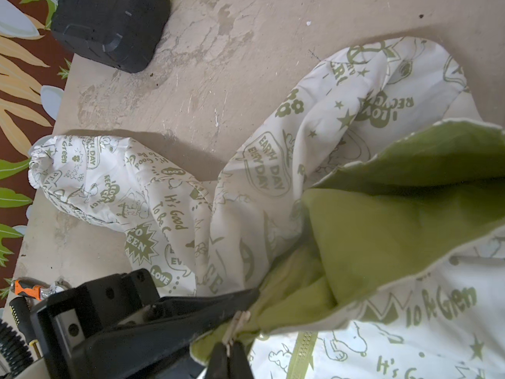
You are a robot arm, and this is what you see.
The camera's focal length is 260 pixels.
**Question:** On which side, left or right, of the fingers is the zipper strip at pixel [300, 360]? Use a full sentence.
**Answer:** Compared with the jaws, the zipper strip at pixel [300, 360] is off to the right.

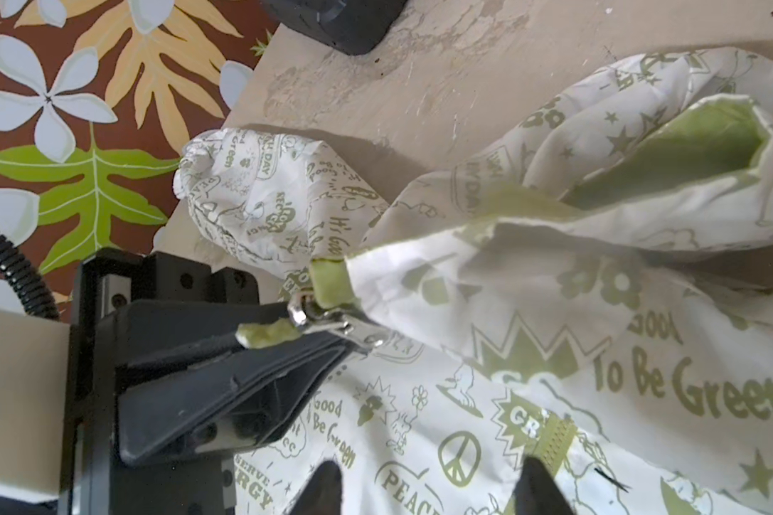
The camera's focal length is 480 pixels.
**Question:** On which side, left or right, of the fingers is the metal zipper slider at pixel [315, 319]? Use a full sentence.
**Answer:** Compared with the jaws, the metal zipper slider at pixel [315, 319] is off to the left.

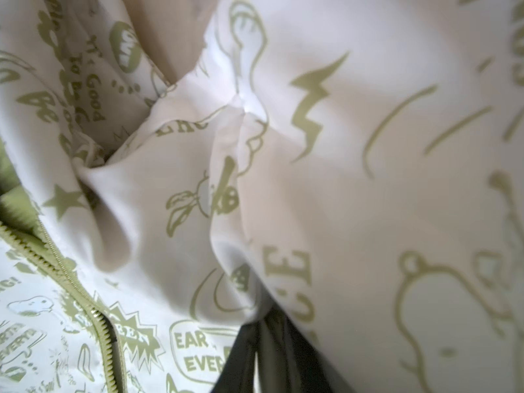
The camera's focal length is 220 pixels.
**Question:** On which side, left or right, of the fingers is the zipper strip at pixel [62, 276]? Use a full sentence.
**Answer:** Compared with the jaws, the zipper strip at pixel [62, 276] is off to the left.

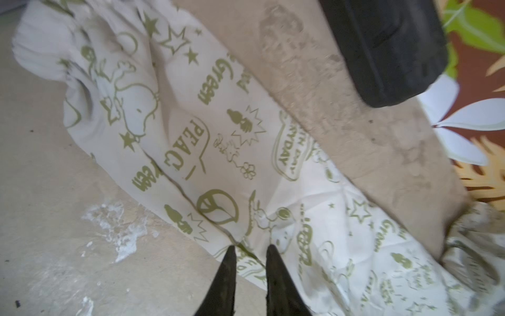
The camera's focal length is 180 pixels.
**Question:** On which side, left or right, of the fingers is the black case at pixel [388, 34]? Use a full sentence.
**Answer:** Compared with the jaws, the black case at pixel [388, 34] is off to the right.

